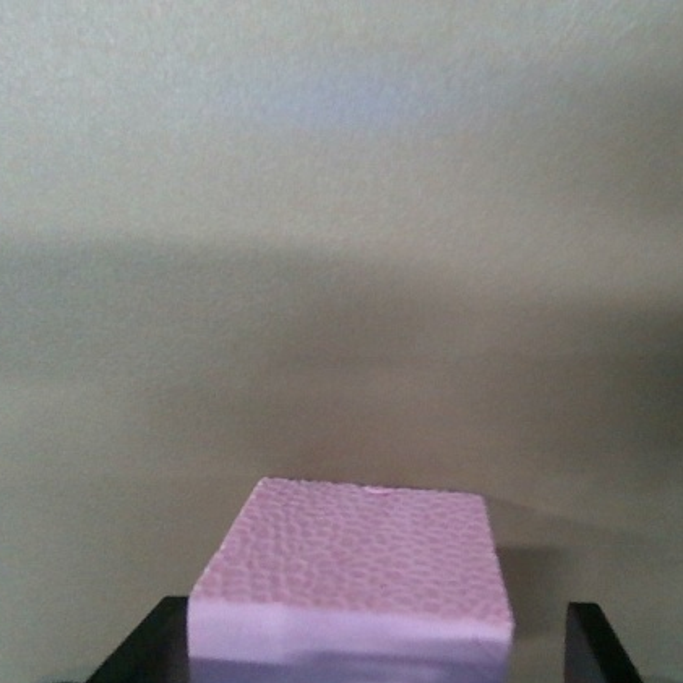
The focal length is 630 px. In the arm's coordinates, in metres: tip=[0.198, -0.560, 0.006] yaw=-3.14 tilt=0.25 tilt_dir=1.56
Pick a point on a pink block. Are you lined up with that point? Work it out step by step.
Pink block: at (352, 550)
Where the gripper would land: (385, 595)
Error right in the image ≈ -0.003 m
Error up in the image ≈ 0.039 m
Image right, in the arm's axes = (cos(yaw), sin(yaw)) = (cos(-3.14), sin(-3.14)) = (-1.000, -0.002)
Image up, in the arm's axes = (-sin(yaw), cos(yaw)) = (0.002, -1.000)
Move = error right · image right + error up · image up = -0.003 · (-1.000, -0.002) + 0.039 · (0.002, -1.000) = (0.003, -0.039) m
Goal = tip + move = (0.198, -0.560) + (0.003, -0.039) = (0.201, -0.599) m
Distance to move = √(0.003² + (-0.039)²) = 0.039 m
Lined up (within 0.02 m)? 0.039 ≥ 0.02, so no
